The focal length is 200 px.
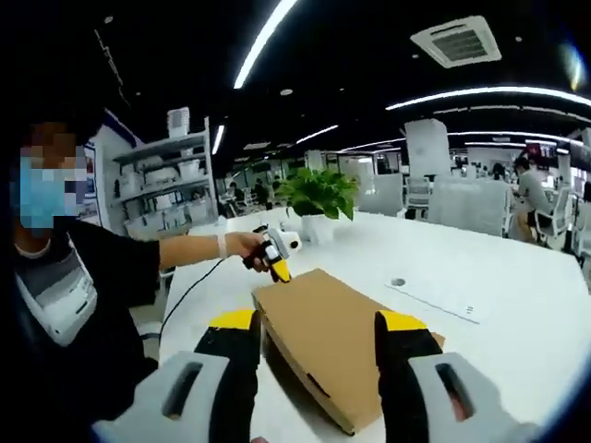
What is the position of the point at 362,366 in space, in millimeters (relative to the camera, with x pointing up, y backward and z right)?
(-156, -167, 58)

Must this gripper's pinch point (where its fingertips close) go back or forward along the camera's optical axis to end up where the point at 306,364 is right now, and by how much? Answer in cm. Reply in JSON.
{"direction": "forward", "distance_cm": 5.4}

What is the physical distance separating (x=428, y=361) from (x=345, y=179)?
0.79 meters

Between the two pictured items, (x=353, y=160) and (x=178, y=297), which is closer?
(x=178, y=297)

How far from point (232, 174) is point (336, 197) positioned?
4.72 metres

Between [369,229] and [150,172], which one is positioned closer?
[369,229]

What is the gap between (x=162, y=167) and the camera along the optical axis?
282.1 cm

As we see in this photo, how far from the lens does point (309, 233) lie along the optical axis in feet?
2.79

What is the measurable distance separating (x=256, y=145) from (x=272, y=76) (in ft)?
8.92

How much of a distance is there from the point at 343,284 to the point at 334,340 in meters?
0.14

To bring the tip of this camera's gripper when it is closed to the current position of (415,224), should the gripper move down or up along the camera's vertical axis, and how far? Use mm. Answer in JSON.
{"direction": "up", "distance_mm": 58}

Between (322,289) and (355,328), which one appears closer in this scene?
(355,328)

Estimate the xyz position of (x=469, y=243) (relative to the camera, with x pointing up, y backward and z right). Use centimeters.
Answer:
(-7.3, -59.2, 65.4)

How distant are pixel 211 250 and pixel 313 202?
0.42 m

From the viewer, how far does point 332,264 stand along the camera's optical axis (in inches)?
25.05

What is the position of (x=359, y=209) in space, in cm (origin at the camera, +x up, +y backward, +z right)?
(16.3, -190.7, 50.5)

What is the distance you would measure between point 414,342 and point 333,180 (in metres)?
0.75

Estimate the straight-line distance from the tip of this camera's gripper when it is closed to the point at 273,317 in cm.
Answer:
18.5

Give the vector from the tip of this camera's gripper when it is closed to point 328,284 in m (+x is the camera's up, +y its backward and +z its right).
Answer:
(-0.058, -0.228, 0.025)

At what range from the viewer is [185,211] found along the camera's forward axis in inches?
79.17

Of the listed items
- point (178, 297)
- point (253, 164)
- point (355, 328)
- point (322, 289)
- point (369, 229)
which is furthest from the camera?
point (253, 164)

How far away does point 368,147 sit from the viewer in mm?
4896

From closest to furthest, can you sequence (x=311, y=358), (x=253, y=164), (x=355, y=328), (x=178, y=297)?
(x=311, y=358) < (x=355, y=328) < (x=178, y=297) < (x=253, y=164)

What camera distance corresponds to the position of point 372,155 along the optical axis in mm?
4915

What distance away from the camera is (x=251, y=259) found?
48.5 centimetres

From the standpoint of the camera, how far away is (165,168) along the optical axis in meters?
2.94

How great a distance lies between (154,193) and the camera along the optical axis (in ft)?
6.58
